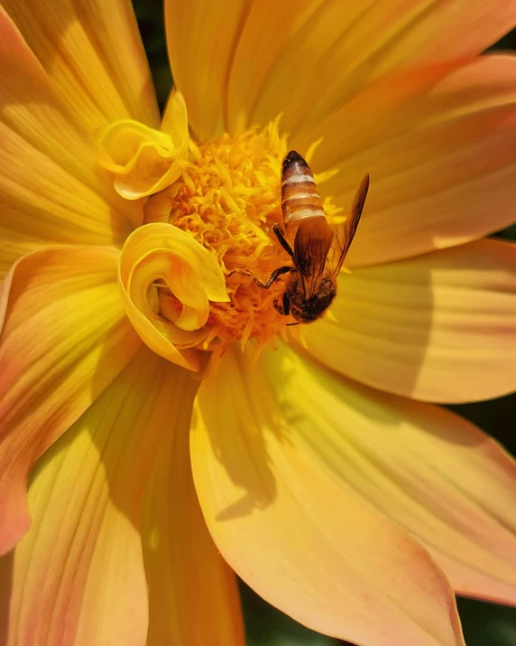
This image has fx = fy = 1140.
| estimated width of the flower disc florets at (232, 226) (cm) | 1.3 |
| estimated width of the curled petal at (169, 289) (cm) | 0.9 |
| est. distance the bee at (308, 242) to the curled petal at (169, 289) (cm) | 1.4 |
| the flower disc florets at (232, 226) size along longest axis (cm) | 2.0 |
